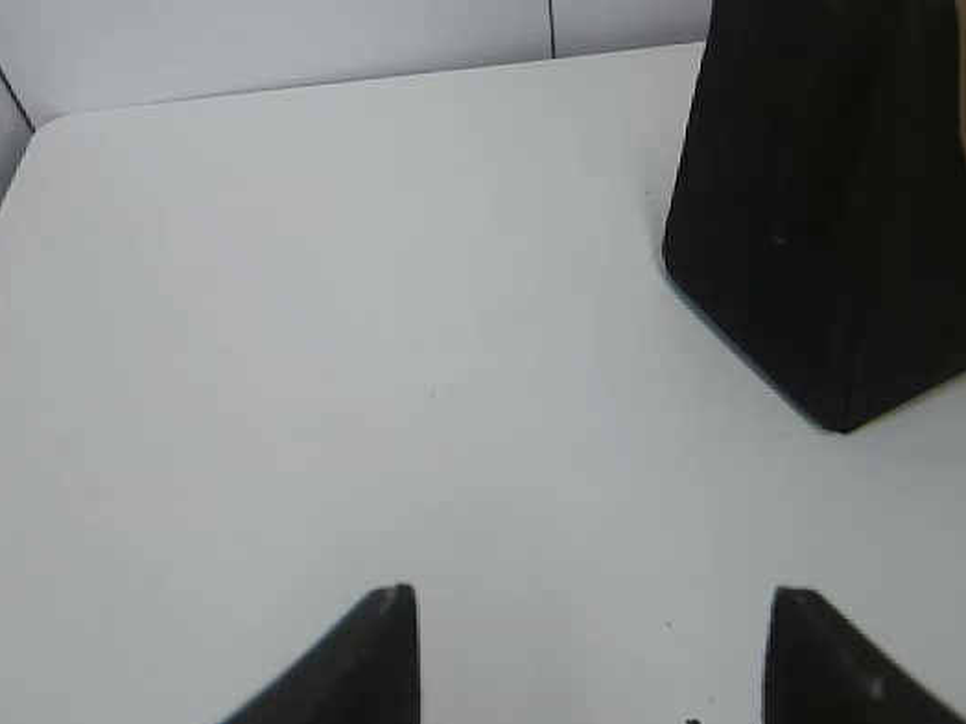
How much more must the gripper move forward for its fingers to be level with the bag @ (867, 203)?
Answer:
0.251 metres
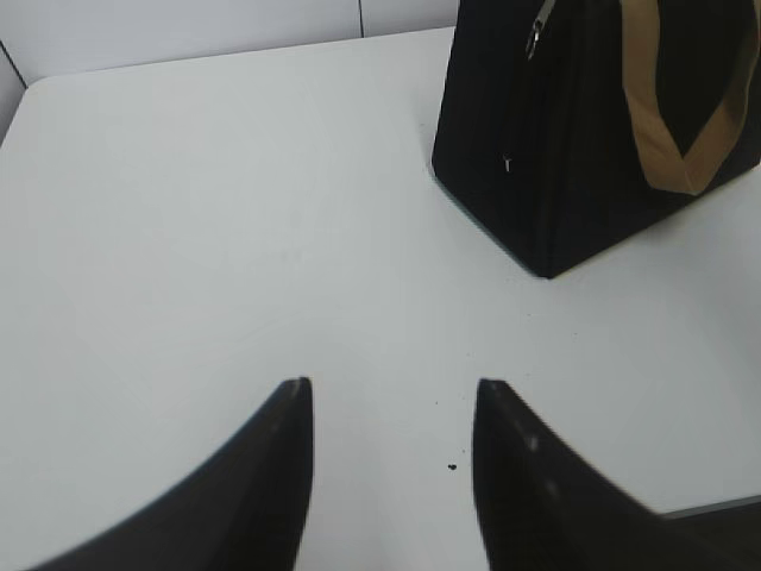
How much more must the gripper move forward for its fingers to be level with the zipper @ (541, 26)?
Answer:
0.246 metres
